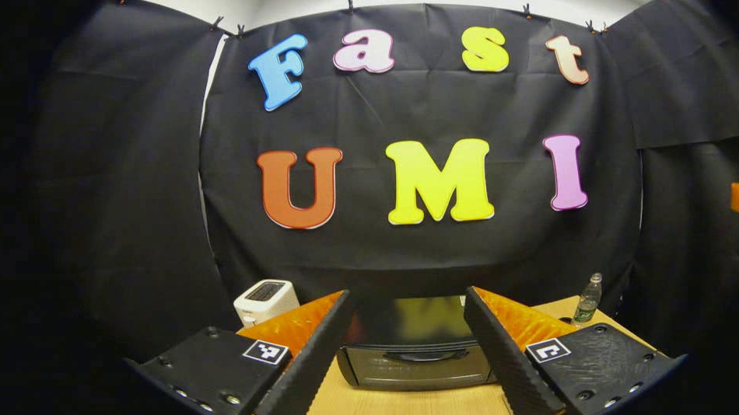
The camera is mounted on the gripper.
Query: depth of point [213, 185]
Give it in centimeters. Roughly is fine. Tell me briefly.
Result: Point [213, 185] is at a depth of 83 cm.
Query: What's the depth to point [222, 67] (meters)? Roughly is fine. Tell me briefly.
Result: The z-distance from the camera to point [222, 67] is 0.80 m.
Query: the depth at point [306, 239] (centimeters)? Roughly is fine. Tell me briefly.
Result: The distance between the lens and point [306, 239] is 85 cm.
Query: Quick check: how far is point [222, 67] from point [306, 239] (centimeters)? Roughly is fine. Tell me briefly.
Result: The segment joining point [222, 67] and point [306, 239] has a length of 93 cm.
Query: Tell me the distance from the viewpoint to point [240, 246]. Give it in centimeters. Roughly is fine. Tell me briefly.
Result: Point [240, 246] sits 86 cm from the camera.
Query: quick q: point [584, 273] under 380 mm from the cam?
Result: No.
